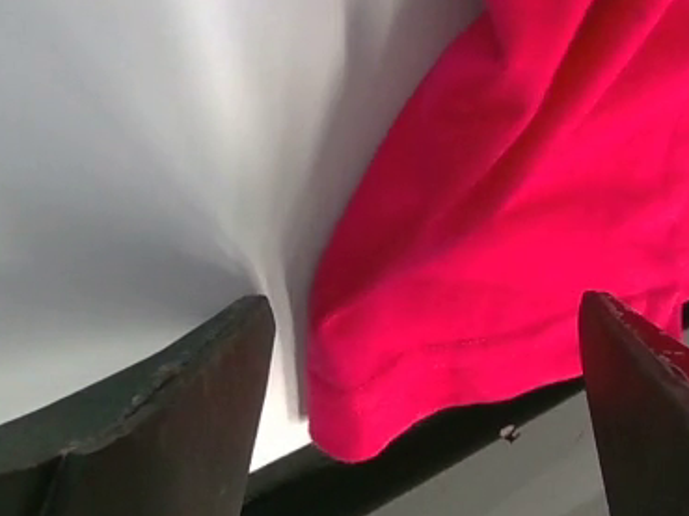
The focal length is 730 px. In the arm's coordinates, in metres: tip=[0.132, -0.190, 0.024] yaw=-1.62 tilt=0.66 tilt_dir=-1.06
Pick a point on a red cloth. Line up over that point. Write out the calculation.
Red cloth: pixel (568, 161)
Spot straight below the gripper: (395, 283)
Offset right in the image ≈ 0.050 m
Offset up in the image ≈ 0.013 m
Image right, in the arm's axes = (cos(yaw), sin(yaw)) = (cos(-1.62), sin(-1.62)) = (-0.049, -0.999)
Image up, in the arm's axes = (-sin(yaw), cos(yaw)) = (0.999, -0.049)
Move = offset right × image right + offset up × image up = 0.050 × (-0.049, -0.999) + 0.013 × (0.999, -0.049) = (0.011, -0.051) m
Target = tip + move = (0.132, -0.190) + (0.011, -0.051) = (0.143, -0.241) m
Distance to move = √(0.011² + (-0.051)²) = 0.052 m
Already lined up (within 0.02 m)? 0.052 ≥ 0.02, so no
